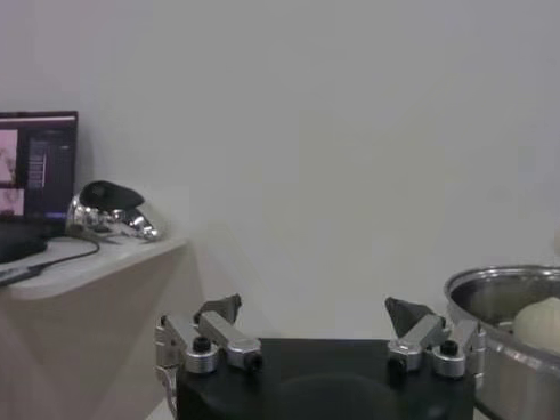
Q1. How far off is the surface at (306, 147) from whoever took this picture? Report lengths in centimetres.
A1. 70.6

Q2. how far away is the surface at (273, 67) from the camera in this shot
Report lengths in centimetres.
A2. 71.2

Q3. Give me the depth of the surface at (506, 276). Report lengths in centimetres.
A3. 43.3

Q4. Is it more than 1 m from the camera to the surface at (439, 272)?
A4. No

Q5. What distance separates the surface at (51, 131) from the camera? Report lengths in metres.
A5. 0.835

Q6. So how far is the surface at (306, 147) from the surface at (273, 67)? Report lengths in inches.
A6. 6.5

